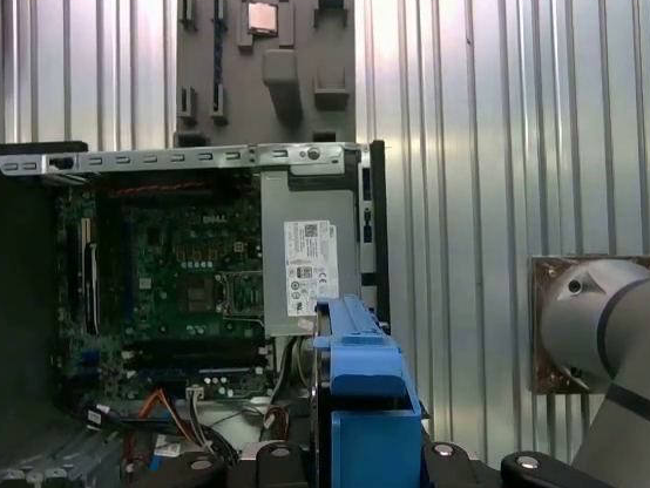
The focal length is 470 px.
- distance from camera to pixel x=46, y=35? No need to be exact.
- That's 55 cm.
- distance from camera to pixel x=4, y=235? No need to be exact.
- That's 42 cm.
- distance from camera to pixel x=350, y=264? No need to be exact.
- That's 38 cm.
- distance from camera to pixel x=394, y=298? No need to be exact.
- That's 54 cm.
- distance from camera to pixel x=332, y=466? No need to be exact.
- That's 11 cm.
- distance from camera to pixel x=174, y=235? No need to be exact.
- That's 52 cm.
